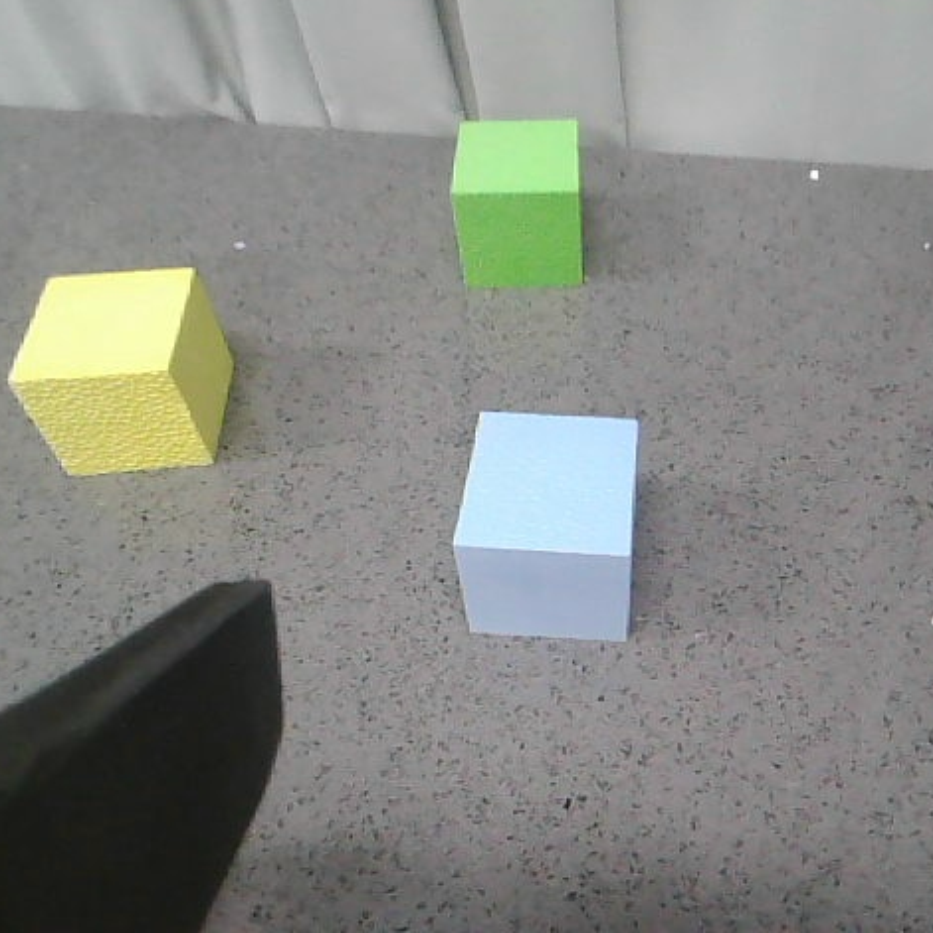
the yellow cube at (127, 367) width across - 3.6 in
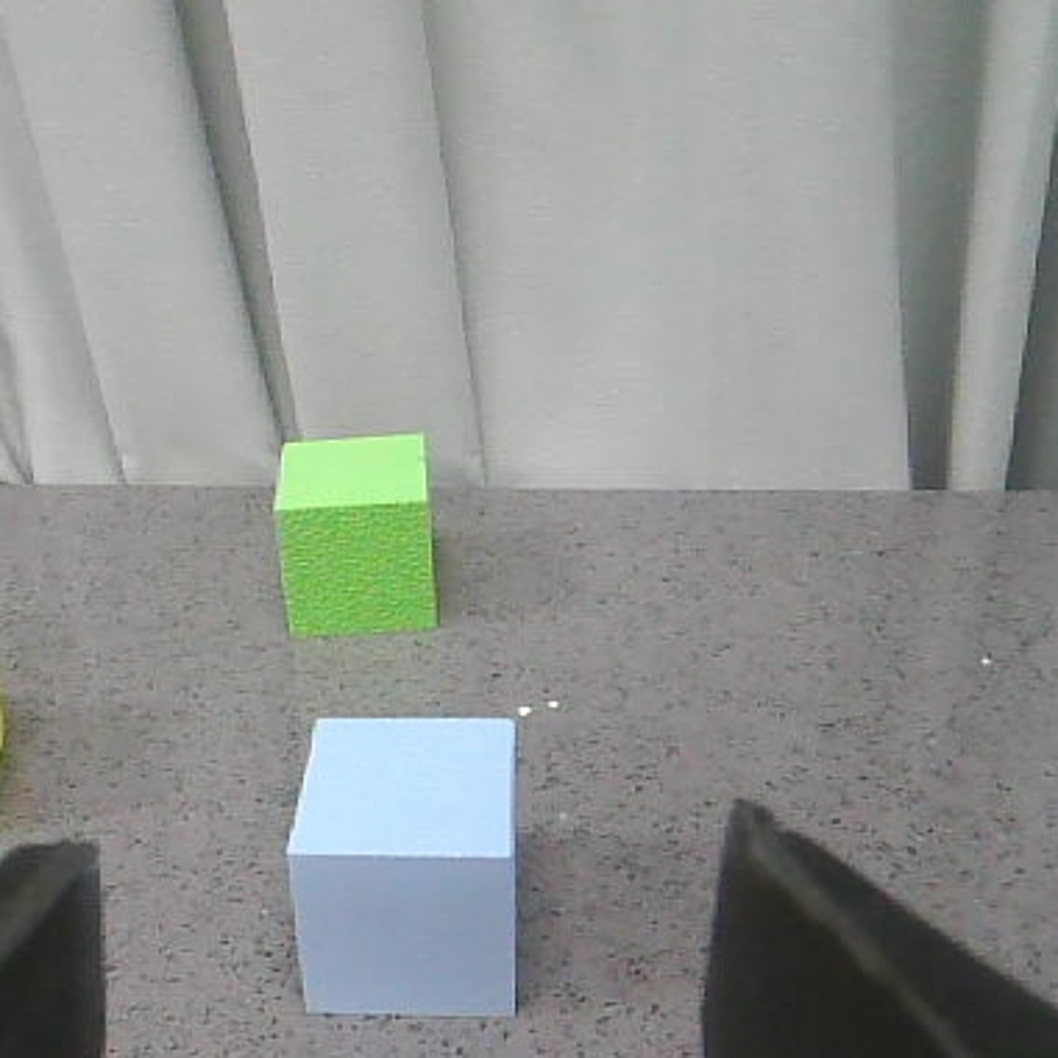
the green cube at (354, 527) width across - 2.4 in
